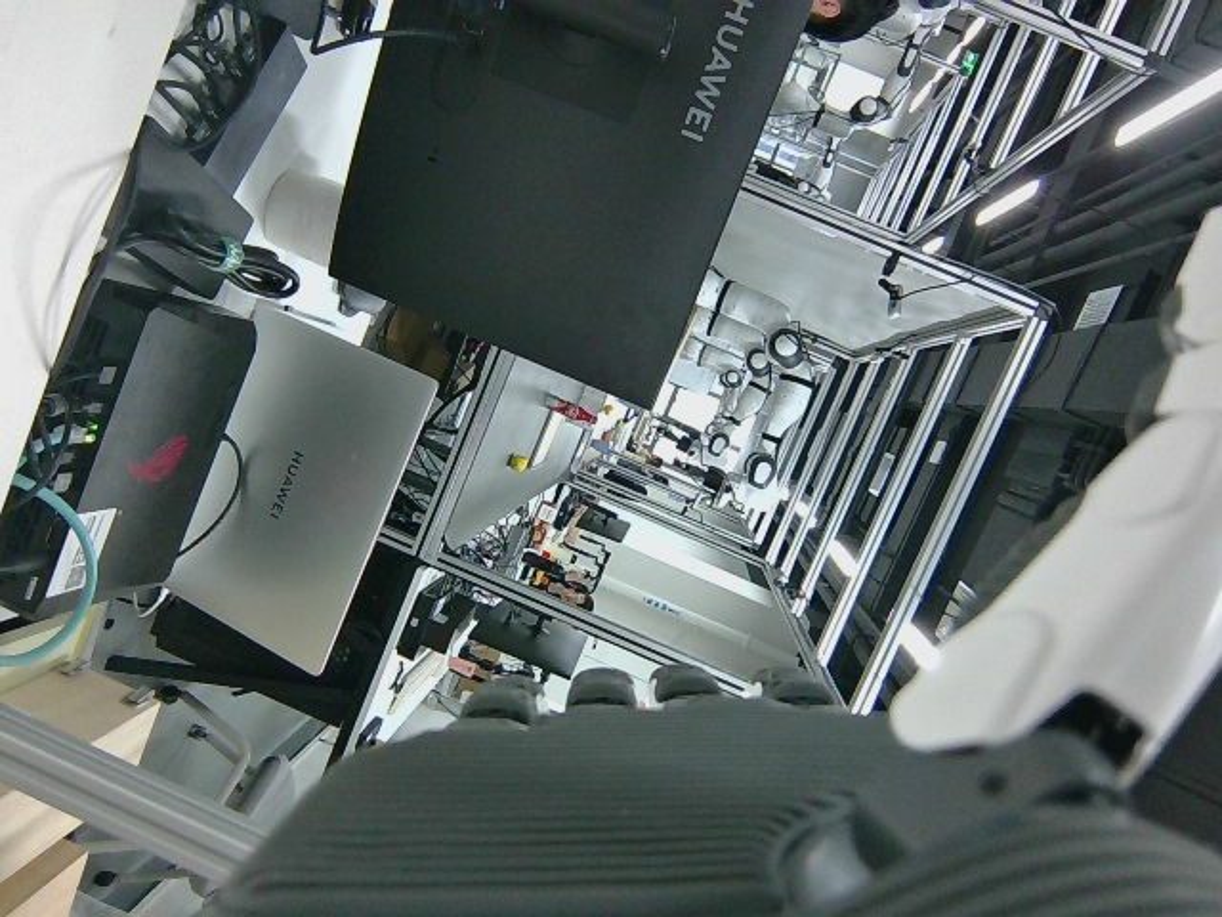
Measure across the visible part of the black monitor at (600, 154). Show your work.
Real size ≈ 30.6 cm
Edges: (378, 67), (730, 205)
Size in pixels = √((730 - 378)² + (205 - 67)²) = 378 px
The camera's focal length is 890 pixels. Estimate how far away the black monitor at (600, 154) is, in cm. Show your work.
Depth = focal length · real size / size in pixels = 890 · 30.6 / 378 = 72.0 cm
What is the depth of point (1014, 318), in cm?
215.6
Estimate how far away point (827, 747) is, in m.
0.11
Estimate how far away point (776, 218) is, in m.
2.26
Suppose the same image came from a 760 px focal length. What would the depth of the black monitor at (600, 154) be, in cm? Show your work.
Depth = focal length · real size / size in pixels = 760 · 30.6 / 378 = 61.5 cm
